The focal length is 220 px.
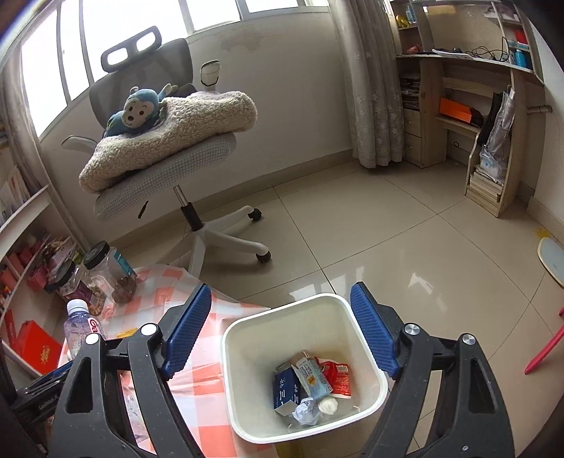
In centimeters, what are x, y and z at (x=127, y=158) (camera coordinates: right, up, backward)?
(-39.1, 18.2, -42.5)

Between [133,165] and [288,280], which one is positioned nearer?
[133,165]

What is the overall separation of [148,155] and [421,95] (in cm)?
131.5

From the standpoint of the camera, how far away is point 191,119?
45.3cm

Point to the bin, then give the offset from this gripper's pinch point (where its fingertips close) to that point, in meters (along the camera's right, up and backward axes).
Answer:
(303,370), offset (0.048, -0.285, -0.294)

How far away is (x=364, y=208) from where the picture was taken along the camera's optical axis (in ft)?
3.156

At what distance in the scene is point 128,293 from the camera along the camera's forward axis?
0.461 metres

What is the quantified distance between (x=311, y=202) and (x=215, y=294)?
0.744 meters

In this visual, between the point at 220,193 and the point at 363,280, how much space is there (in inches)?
39.28

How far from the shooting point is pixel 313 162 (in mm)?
1341

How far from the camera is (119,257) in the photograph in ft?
1.515

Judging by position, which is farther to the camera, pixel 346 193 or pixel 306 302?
pixel 346 193

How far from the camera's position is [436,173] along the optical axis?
1043mm

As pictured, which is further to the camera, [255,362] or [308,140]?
[308,140]

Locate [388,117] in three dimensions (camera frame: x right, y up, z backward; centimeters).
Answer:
(60.1, 64.0, -100.0)

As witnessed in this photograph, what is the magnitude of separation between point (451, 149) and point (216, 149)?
1.547 meters

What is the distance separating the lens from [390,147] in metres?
1.112

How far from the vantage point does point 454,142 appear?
3.498ft
